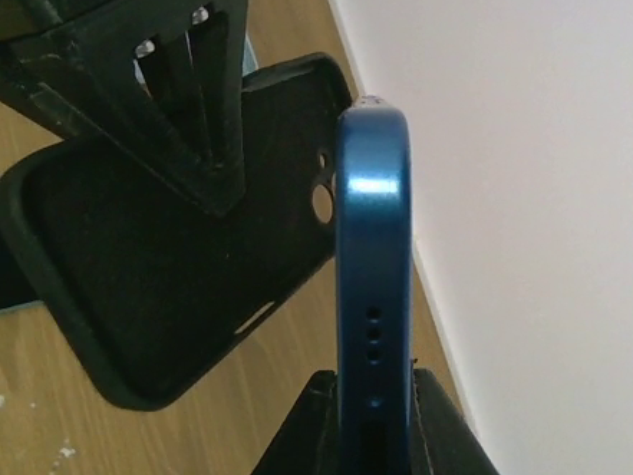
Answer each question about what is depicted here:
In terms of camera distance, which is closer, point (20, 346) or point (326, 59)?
point (326, 59)

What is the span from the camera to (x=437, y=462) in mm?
63

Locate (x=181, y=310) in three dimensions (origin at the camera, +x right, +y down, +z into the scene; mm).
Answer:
(-40, 22, 175)

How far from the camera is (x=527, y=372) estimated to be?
1.787ft

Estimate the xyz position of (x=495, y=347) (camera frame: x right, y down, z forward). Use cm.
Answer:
(18.3, 11.3, 56.5)

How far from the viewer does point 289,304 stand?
1.461ft

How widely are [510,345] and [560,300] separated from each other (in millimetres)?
74

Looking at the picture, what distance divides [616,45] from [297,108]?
346 mm

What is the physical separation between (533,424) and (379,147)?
1.852 feet

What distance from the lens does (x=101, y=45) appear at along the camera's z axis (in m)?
0.127

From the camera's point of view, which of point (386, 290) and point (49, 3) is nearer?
point (386, 290)

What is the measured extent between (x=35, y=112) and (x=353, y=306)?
0.128 m

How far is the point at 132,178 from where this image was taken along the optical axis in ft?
0.529

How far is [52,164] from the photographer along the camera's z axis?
0.471 feet

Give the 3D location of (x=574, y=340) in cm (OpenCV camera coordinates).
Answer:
(24.0, 9.6, 50.5)

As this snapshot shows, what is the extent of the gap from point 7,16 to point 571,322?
50.3cm

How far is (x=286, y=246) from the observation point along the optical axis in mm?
217

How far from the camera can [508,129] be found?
51.0 centimetres

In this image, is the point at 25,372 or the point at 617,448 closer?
the point at 25,372

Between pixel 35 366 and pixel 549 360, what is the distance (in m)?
0.431

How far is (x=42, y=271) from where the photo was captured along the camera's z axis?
0.142 m

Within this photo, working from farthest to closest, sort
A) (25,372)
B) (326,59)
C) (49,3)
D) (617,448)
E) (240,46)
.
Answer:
(617,448) > (25,372) > (326,59) > (240,46) > (49,3)

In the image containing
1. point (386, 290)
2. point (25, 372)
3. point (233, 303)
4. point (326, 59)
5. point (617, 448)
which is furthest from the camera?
point (617, 448)
